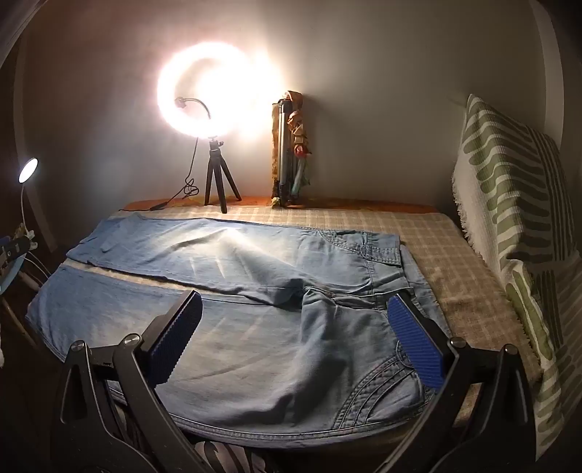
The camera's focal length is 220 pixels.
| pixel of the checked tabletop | <454, 262> |
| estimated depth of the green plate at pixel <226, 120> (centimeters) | No green plate in view |
